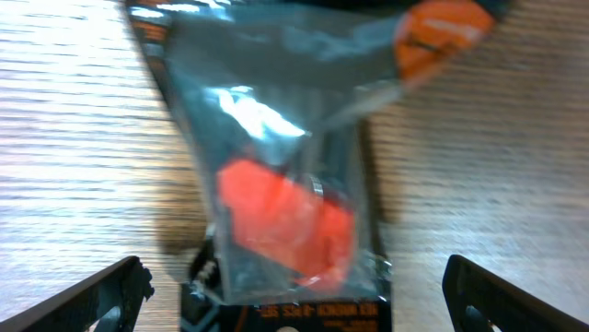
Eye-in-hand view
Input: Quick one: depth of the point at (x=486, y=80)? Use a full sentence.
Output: The point at (x=486, y=80) is at a depth of 9.1 centimetres.
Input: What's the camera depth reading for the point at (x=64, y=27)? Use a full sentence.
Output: The point at (x=64, y=27) has a depth from the camera of 7.6 centimetres.
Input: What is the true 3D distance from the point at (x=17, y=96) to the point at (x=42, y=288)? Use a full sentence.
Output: Taking depth into account, the point at (x=17, y=96) and the point at (x=42, y=288) are 7.1 centimetres apart.
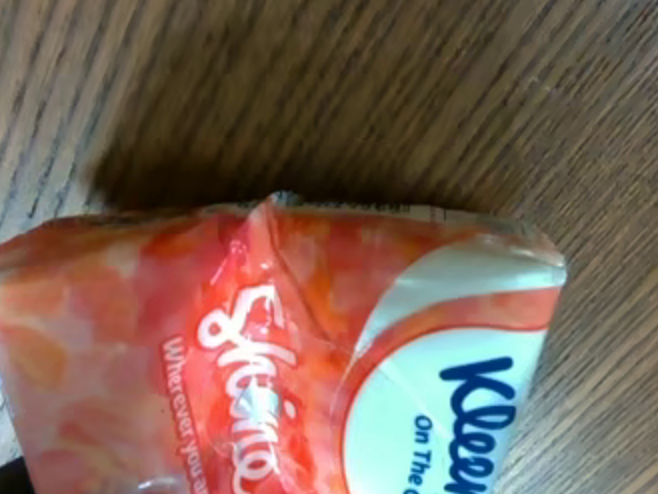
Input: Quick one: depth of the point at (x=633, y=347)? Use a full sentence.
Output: The point at (x=633, y=347) is at a depth of 11.1 centimetres.
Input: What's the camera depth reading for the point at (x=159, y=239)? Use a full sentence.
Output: The point at (x=159, y=239) has a depth from the camera of 8.0 centimetres.
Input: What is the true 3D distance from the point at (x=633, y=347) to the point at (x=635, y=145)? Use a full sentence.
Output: Taking depth into account, the point at (x=633, y=347) and the point at (x=635, y=145) are 3.8 centimetres apart.
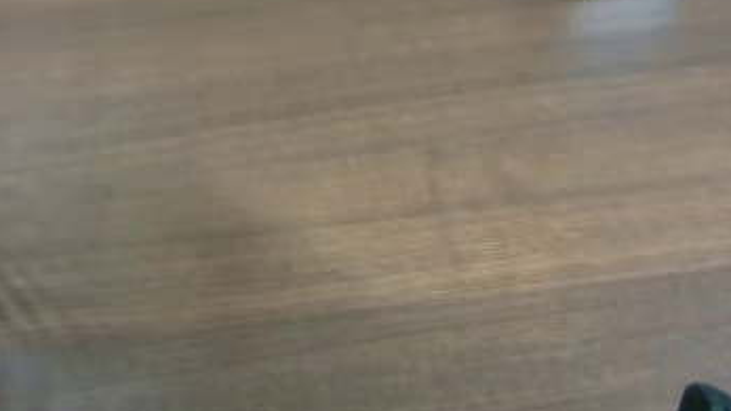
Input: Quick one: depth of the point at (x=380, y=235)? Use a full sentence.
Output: The point at (x=380, y=235) is at a depth of 31.9 centimetres.
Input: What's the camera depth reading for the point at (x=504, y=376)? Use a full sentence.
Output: The point at (x=504, y=376) has a depth from the camera of 26.3 centimetres.
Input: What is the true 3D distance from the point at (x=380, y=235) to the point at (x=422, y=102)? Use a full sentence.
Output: Taking depth into account, the point at (x=380, y=235) and the point at (x=422, y=102) are 11.3 centimetres apart.
